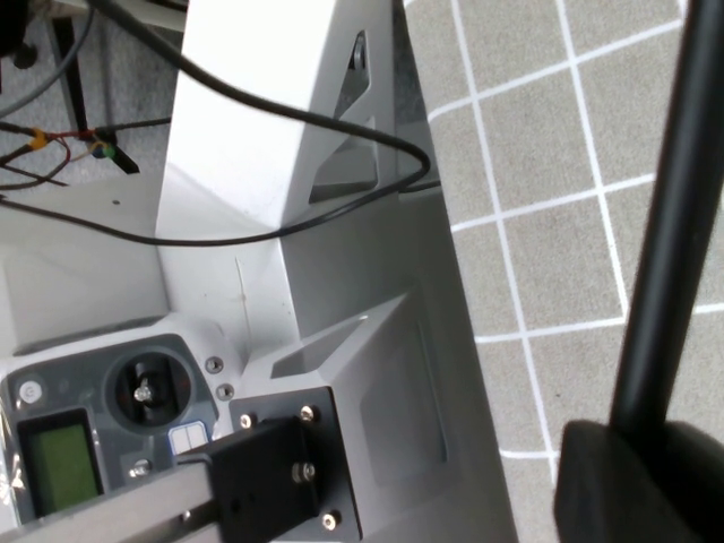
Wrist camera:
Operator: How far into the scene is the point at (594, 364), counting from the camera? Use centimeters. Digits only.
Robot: 24.8
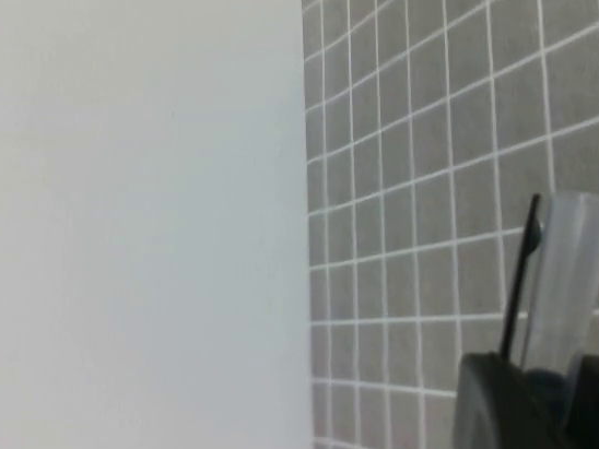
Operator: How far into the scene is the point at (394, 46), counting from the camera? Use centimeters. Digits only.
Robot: 42.2
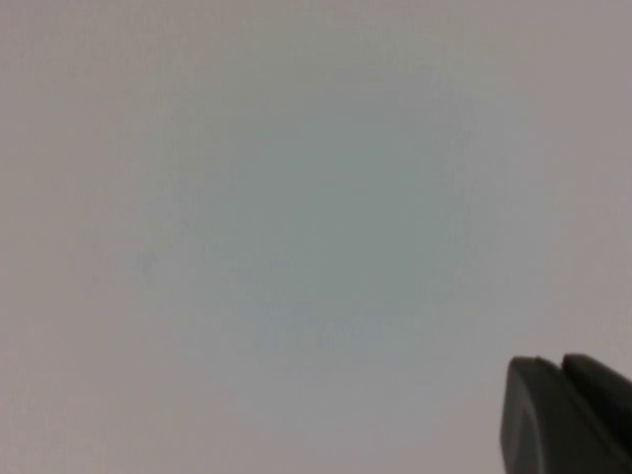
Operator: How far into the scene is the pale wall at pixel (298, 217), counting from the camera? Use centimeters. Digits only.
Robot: 39.5
